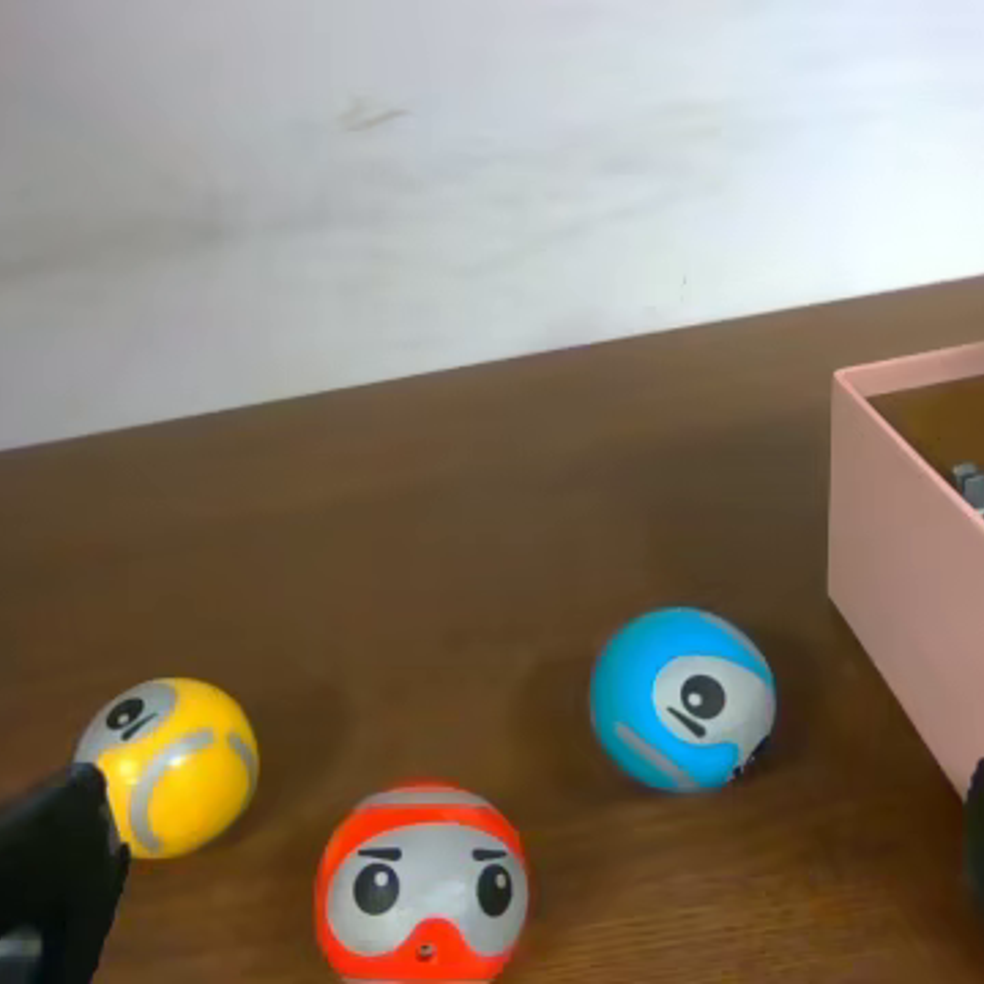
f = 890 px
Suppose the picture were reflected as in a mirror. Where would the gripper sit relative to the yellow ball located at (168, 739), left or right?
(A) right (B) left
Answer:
(B) left
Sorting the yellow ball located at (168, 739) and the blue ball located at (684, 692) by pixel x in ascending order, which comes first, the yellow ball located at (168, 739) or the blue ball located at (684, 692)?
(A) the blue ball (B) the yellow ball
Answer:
(B) the yellow ball
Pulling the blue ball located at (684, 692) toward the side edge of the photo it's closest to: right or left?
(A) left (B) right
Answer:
(B) right
